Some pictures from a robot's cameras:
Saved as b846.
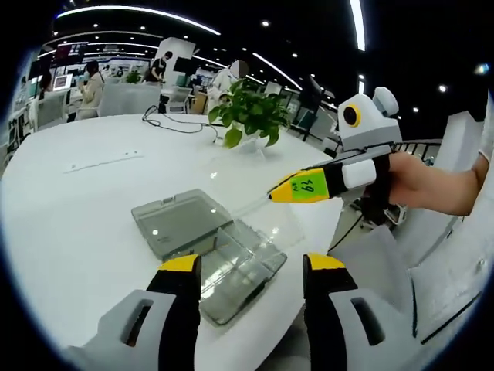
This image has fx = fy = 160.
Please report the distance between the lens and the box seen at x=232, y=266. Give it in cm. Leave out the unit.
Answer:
24.5
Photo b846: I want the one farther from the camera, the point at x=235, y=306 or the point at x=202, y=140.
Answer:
point at x=202, y=140
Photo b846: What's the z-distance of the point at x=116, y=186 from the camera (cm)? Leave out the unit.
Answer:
28.6
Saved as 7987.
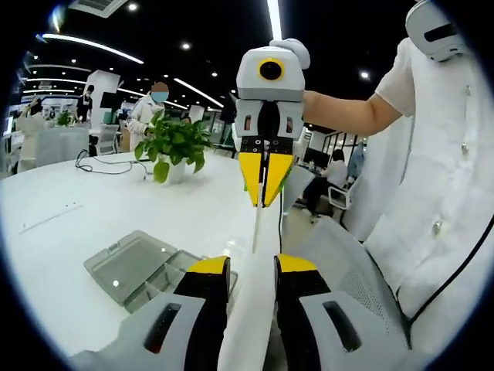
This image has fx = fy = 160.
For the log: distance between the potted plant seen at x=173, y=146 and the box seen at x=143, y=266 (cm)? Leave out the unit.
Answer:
50.0
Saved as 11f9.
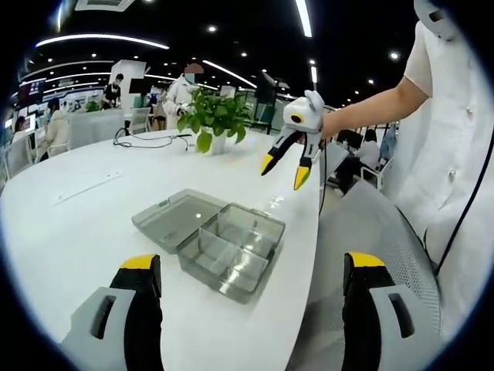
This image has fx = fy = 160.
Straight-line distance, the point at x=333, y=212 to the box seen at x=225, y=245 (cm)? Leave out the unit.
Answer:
28.8
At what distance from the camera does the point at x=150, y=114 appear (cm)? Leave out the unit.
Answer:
252.9
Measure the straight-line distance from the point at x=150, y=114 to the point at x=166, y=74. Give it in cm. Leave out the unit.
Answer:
293.5
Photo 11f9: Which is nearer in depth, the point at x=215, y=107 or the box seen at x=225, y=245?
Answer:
box seen at x=225, y=245
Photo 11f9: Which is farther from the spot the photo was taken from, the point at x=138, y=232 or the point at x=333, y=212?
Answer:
point at x=333, y=212
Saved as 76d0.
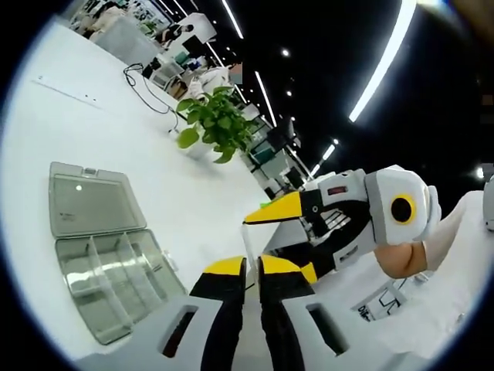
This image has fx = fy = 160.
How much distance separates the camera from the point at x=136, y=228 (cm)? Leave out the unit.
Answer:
18.6
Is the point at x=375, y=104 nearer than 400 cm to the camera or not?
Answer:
yep
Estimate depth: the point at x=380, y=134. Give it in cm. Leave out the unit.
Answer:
229.7
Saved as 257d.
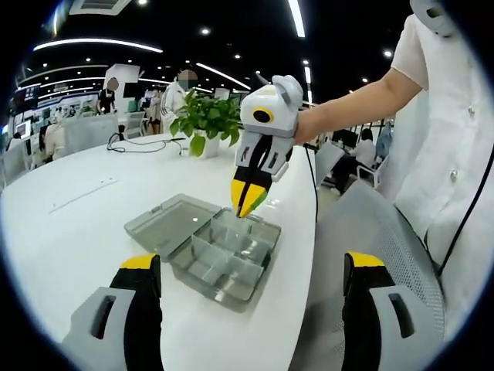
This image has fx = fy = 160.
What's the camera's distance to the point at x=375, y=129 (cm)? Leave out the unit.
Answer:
336.6
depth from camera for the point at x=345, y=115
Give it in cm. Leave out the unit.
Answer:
25.2
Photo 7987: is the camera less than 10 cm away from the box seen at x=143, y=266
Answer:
nope
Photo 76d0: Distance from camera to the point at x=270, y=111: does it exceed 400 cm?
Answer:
yep
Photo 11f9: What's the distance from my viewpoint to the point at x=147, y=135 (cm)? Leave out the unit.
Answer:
89.6
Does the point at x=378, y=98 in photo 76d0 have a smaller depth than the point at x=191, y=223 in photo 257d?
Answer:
nope
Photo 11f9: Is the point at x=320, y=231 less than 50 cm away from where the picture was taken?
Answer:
yep
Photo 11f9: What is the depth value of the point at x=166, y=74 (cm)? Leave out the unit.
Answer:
400.1
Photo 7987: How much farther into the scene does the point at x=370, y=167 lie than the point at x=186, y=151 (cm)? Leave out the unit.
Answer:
138.4
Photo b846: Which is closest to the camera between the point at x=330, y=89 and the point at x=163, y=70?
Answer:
point at x=163, y=70
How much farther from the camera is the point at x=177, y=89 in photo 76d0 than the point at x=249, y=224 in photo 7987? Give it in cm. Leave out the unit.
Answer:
274.6
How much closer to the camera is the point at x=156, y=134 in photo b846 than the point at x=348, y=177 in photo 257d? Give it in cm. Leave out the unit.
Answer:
172.3
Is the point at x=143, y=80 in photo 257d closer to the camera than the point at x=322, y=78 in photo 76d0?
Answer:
nope
